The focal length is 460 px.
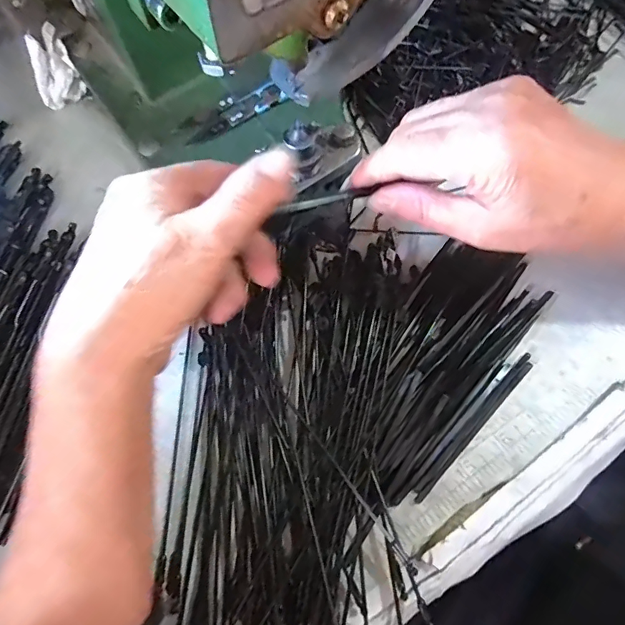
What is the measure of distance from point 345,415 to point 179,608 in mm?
123

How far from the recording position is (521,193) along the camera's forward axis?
0.626 feet

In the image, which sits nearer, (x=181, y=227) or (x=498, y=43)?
(x=181, y=227)

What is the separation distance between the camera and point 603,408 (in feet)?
0.81

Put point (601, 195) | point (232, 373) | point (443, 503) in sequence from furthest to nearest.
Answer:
point (232, 373)
point (443, 503)
point (601, 195)

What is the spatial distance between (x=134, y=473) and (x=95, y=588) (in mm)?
38

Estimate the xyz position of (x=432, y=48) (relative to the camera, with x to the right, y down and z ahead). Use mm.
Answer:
(84, -184, 319)

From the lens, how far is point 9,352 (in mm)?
266

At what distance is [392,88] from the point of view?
1.049 feet

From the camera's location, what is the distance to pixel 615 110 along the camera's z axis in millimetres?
315

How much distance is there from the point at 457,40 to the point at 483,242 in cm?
19.3

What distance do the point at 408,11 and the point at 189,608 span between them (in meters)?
0.30

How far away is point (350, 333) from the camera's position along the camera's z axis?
0.857ft

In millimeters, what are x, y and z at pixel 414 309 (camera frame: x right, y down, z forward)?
(59, -2, 266)

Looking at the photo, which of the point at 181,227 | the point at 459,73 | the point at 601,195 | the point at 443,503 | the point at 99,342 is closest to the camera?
the point at 99,342

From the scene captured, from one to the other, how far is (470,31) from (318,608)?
376 millimetres

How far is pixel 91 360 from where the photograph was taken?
0.500 ft

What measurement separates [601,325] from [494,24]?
9.07 inches

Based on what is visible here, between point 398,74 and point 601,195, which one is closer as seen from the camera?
point 601,195

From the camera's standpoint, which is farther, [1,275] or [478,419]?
[1,275]

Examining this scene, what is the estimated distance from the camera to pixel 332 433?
9.32 inches

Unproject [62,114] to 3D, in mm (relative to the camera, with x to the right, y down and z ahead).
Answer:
(-183, -145, 334)

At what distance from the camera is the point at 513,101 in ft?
0.62
